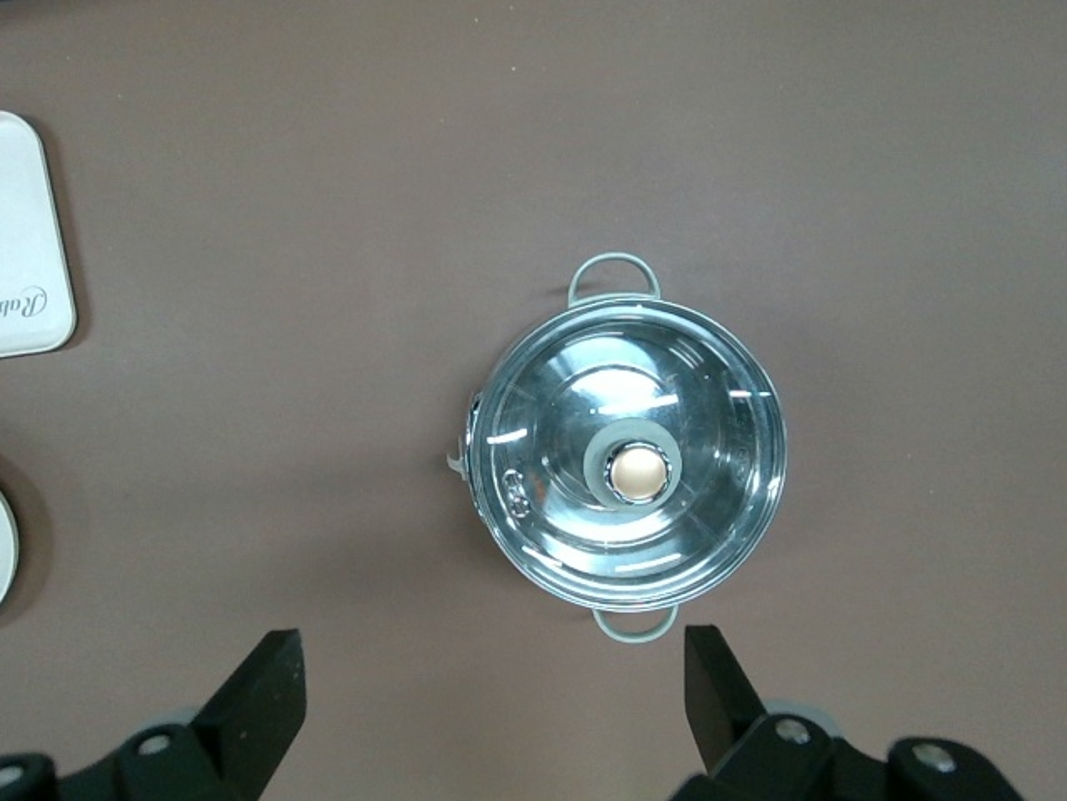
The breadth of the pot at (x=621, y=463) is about 246 mm.
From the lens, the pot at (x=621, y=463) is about 442 mm away.
